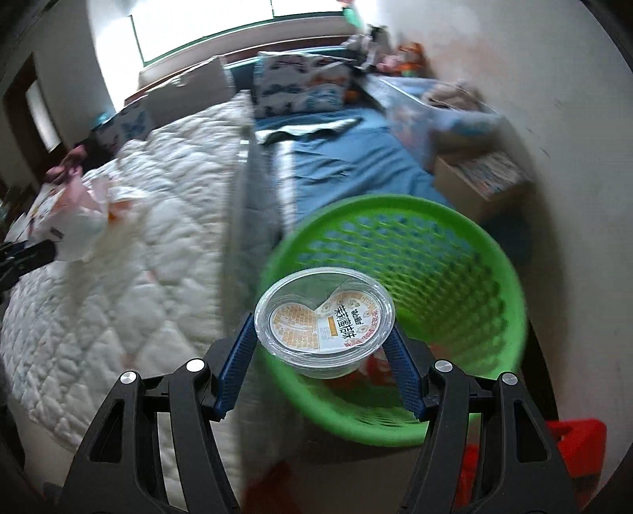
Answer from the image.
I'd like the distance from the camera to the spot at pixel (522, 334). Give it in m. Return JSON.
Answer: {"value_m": 0.164}
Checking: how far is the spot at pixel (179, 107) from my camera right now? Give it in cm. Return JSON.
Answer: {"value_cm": 116.3}
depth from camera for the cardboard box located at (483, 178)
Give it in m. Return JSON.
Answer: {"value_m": 0.593}
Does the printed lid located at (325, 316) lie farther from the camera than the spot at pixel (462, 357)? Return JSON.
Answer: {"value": false}
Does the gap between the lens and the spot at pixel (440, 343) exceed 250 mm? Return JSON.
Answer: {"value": true}
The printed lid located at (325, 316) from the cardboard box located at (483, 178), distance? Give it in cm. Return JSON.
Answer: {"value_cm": 73.7}
